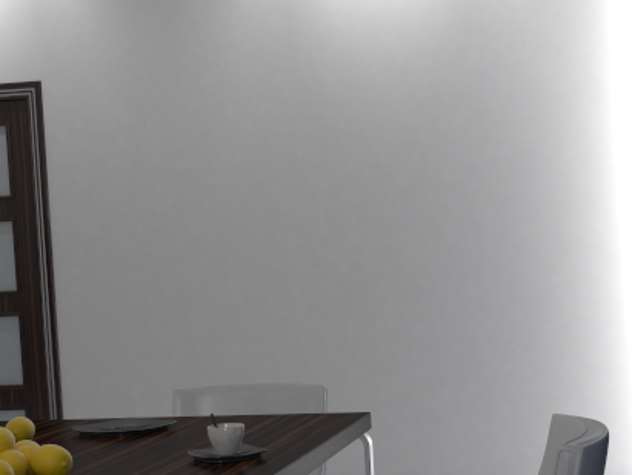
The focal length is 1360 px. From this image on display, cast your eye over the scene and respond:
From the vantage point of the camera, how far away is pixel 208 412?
4.38m

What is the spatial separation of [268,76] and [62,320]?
151cm

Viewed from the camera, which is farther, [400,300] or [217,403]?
[400,300]

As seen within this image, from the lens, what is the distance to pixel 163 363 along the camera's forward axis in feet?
21.0

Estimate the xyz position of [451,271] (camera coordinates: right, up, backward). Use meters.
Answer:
(0.60, -0.15, -6.06)

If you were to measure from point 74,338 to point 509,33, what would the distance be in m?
2.46

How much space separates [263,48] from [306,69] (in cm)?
22

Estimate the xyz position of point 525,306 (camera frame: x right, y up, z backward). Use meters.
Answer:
(0.92, -0.31, -5.98)

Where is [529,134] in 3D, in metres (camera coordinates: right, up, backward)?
(0.94, 0.45, -5.98)

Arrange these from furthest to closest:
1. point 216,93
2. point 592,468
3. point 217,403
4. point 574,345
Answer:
point 216,93 > point 574,345 > point 217,403 > point 592,468

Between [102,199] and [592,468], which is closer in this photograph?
[592,468]

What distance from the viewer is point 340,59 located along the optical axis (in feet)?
20.3

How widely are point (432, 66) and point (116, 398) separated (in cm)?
213

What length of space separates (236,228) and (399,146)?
2.76 ft

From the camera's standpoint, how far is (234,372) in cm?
631

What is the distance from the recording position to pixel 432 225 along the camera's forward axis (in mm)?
6079

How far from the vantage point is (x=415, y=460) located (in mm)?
6104

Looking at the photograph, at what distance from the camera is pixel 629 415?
588 centimetres

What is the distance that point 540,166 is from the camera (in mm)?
5966

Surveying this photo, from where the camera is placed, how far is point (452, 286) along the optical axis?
606 cm

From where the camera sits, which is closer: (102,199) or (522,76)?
(522,76)

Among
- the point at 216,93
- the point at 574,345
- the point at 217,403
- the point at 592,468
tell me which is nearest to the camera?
the point at 592,468

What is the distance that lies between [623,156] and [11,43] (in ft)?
9.44
